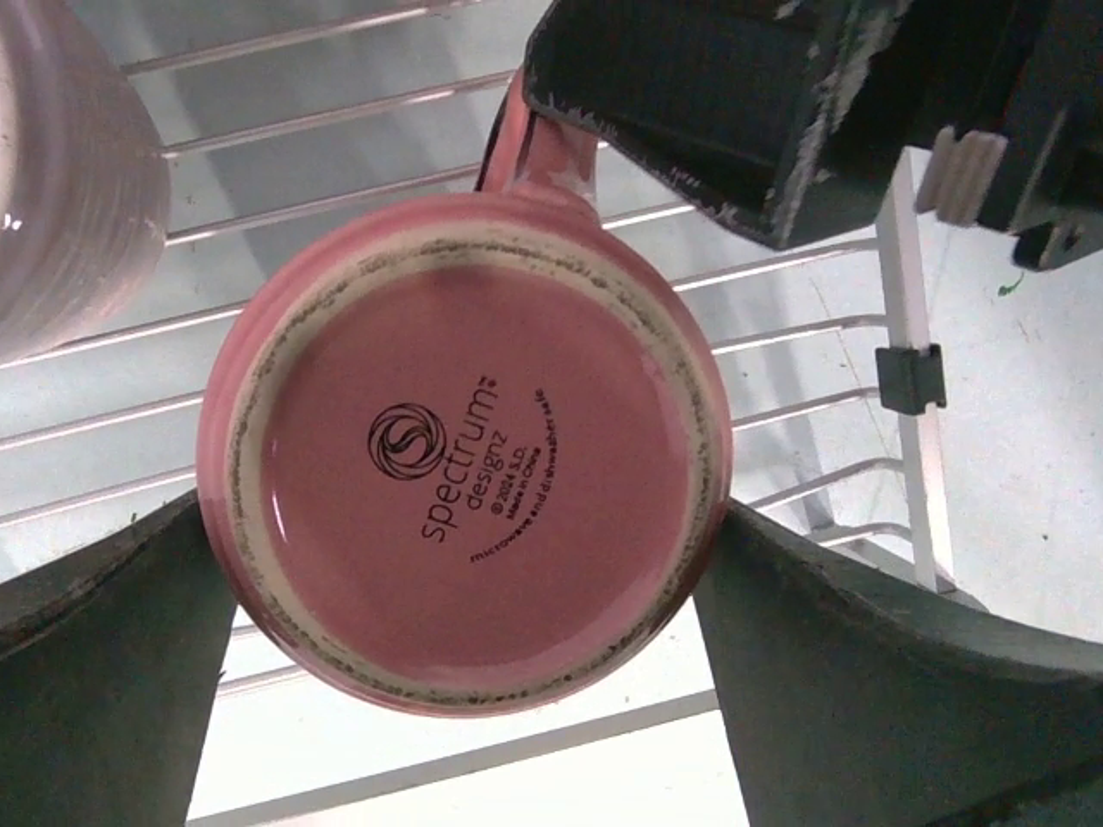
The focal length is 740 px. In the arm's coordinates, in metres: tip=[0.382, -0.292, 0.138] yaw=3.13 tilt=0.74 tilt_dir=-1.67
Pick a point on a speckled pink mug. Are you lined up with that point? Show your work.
Speckled pink mug: pixel (466, 448)
Going straight down, the gripper lands at: (464, 504)
Error right in the image ≈ -0.001 m
Error up in the image ≈ 0.018 m
Image right, in the arm's axes = (cos(yaw), sin(yaw)) = (cos(3.13), sin(3.13)) = (-1.000, 0.012)
Image up, in the arm's axes = (-sin(yaw), cos(yaw)) = (-0.012, -1.000)
Move = error right × image right + error up × image up = -0.001 × (-1.000, 0.012) + 0.018 × (-0.012, -1.000) = (0.001, -0.018) m
Target = tip + move = (0.382, -0.292) + (0.001, -0.018) = (0.383, -0.310) m
Length of the move = √(0.001² + (-0.018)²) = 0.018 m
Lined up (within 0.02 m)? 0.018 < 0.02, so yes
